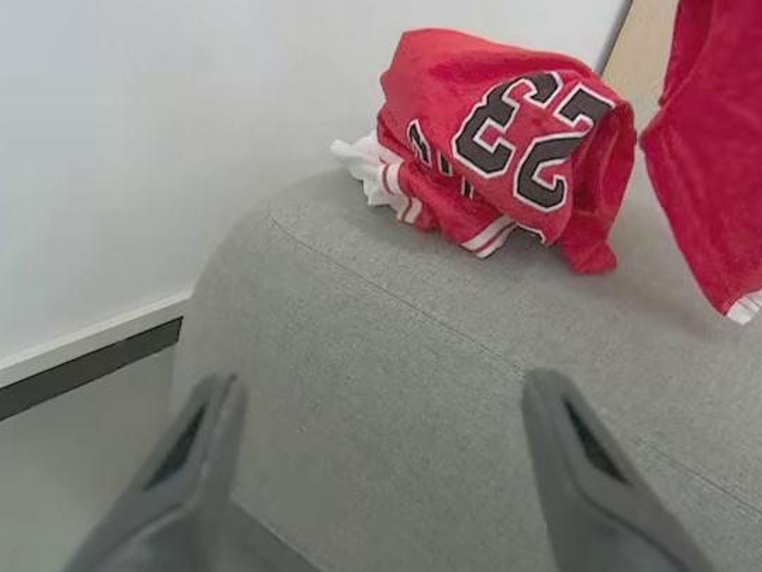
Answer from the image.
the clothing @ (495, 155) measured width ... 16.8 centimeters
